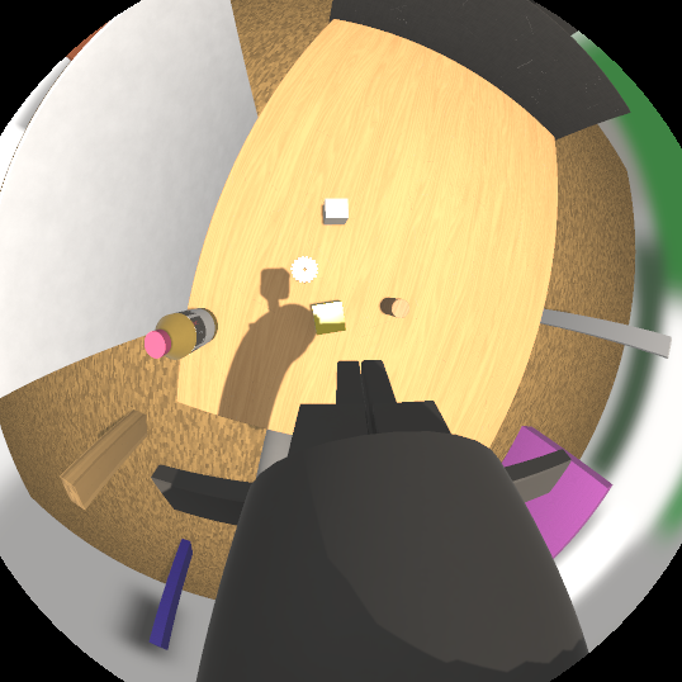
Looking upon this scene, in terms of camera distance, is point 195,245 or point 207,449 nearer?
point 195,245

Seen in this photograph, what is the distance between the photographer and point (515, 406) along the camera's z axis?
1.657 meters

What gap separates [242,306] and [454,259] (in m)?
0.358

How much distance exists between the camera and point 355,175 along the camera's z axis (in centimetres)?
33.3

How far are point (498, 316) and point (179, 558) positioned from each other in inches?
111.72

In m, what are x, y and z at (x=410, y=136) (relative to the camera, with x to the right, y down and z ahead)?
(0.125, -0.368, 0.326)

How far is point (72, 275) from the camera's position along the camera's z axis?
259 mm

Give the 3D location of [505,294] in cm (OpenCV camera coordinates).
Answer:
(32.7, -9.4, 41.3)

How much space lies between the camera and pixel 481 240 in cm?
38.3

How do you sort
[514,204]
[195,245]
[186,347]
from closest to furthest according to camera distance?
[186,347] → [514,204] → [195,245]

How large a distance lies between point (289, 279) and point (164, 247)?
0.547 meters

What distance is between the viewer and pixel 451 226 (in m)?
0.371

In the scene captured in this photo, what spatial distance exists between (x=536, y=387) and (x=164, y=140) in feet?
8.764

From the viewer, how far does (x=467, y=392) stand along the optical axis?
442 mm

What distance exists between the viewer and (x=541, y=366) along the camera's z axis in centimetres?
163.0

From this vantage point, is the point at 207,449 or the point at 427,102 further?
the point at 207,449

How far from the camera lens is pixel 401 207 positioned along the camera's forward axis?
1.159 feet
